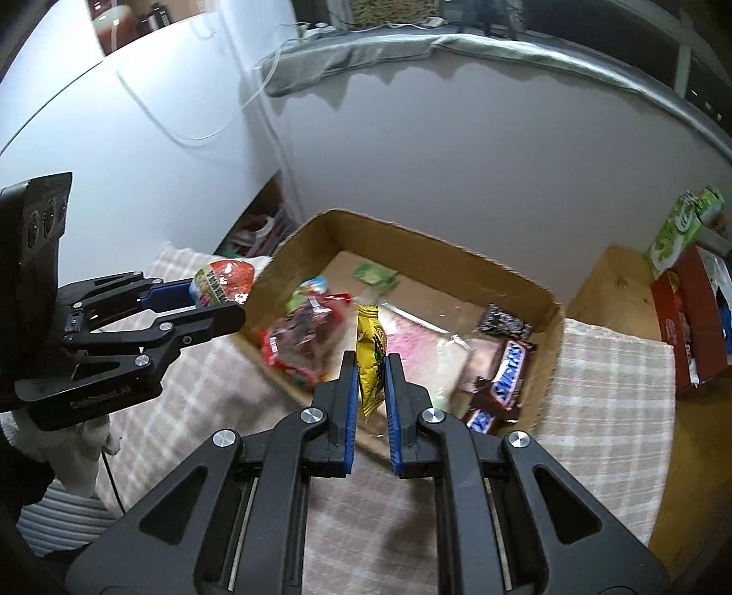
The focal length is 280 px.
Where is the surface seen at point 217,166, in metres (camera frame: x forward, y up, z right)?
(0.536, 0.282, -0.344)

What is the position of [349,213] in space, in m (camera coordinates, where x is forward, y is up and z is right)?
(0.283, 0.078, -0.018)

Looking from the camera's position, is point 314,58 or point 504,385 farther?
point 314,58

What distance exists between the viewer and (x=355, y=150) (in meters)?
0.632

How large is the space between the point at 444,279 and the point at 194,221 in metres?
0.531

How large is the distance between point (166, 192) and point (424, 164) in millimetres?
567

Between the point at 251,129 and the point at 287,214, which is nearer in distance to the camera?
the point at 251,129

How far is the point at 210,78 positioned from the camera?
0.418 metres

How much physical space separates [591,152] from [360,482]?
0.687 meters

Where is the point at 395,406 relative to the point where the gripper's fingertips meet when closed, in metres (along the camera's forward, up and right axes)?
(-0.042, -0.002, 0.008)

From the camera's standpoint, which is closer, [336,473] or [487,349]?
[336,473]

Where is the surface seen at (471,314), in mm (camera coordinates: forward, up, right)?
(259, -24, 100)

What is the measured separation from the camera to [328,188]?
2.520 ft

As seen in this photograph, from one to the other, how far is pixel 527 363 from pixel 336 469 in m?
0.195

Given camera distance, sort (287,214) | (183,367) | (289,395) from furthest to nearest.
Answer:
1. (287,214)
2. (183,367)
3. (289,395)

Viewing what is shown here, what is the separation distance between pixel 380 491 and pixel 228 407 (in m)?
0.174

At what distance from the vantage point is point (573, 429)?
18.3 cm

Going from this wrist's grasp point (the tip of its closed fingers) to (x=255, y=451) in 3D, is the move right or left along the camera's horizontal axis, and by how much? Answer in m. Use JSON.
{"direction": "left", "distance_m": 0.033}

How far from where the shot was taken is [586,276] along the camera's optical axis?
677mm

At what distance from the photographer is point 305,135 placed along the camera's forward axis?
633 mm

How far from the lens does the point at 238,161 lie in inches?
23.32

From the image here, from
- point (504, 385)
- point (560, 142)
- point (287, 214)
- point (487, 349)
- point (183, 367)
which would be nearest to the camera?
point (504, 385)

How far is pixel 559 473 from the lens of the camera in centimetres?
4.8

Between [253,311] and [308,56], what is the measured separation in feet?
1.800

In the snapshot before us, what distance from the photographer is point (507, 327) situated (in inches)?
9.20

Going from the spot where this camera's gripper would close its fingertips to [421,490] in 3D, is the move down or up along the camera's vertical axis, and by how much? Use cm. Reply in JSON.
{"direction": "down", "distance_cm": 13.0}

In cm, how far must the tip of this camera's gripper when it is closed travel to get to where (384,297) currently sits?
16.4
